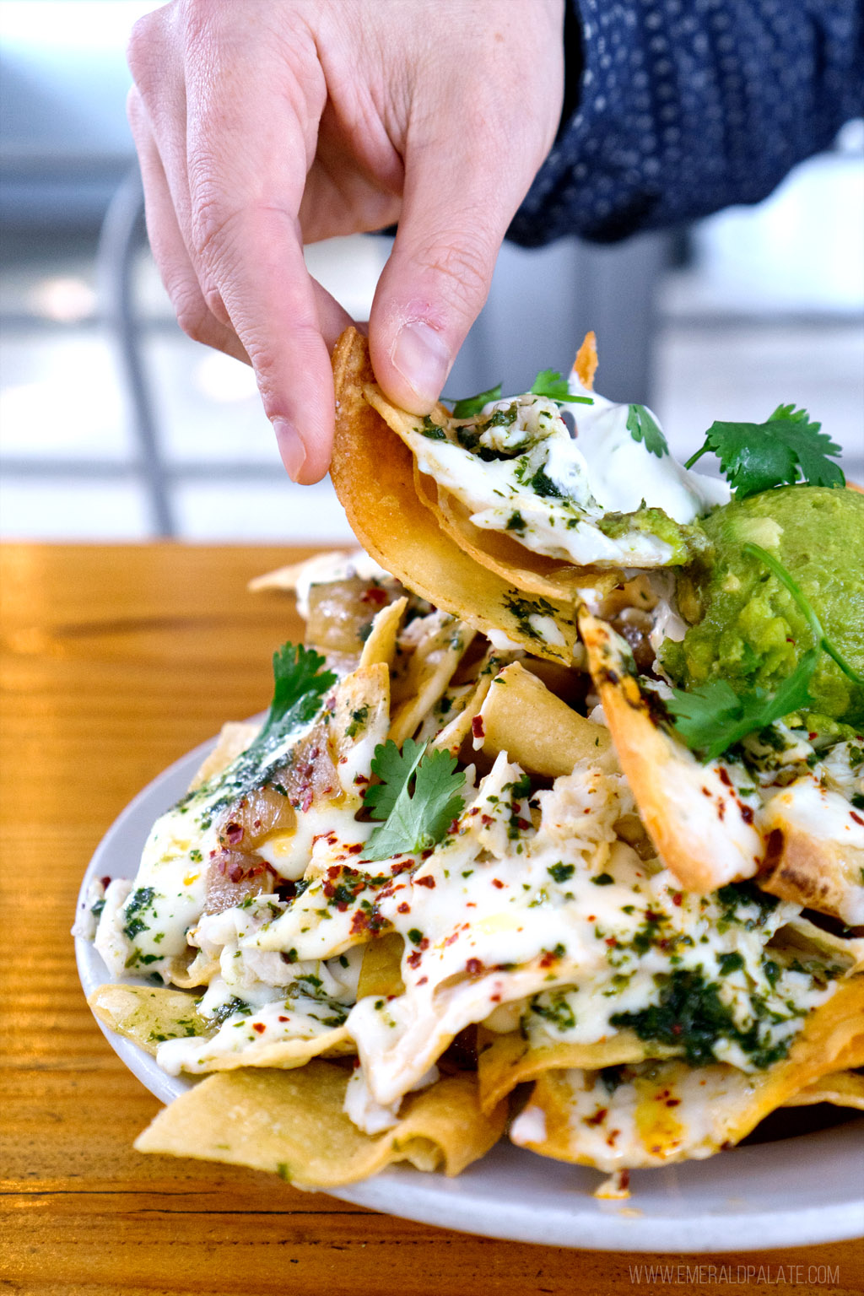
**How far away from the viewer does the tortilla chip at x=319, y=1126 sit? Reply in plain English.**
The range from the camera to the tortilla chip at x=319, y=1126 is 0.343 metres.

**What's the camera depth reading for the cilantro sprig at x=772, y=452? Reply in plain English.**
The z-distance from the camera to the cilantro sprig at x=772, y=452 is 0.412 metres.

